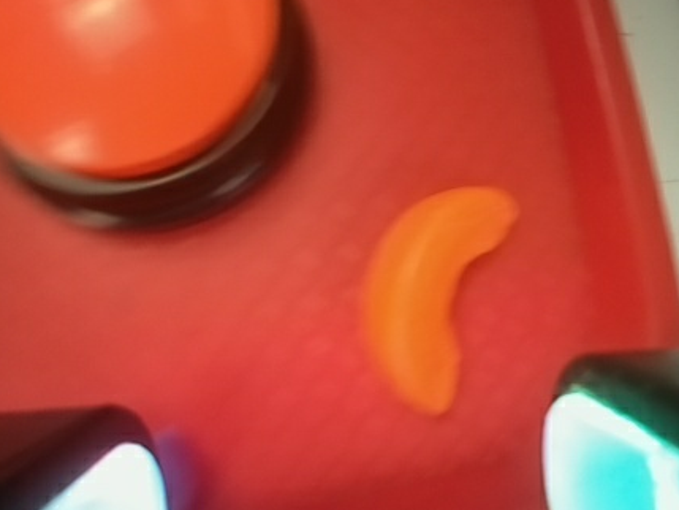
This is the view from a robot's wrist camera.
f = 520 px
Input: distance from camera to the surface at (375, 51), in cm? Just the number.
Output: 15.1
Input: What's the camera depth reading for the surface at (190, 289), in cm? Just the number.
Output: 13.9
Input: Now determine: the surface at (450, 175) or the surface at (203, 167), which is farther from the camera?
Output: surface at (450, 175)
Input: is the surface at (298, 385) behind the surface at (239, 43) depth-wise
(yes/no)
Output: yes
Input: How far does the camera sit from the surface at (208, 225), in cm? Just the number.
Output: 14.1
